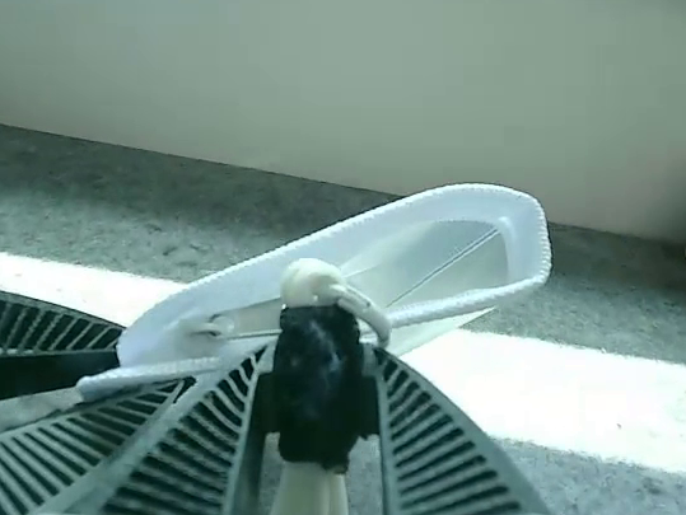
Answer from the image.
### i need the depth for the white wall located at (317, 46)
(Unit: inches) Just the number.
18

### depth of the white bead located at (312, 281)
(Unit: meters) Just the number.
0.13

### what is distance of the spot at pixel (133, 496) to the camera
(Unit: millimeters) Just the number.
79

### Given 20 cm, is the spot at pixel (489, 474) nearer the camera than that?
yes

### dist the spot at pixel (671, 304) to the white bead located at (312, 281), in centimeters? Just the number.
43

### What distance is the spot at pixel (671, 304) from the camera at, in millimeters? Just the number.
467

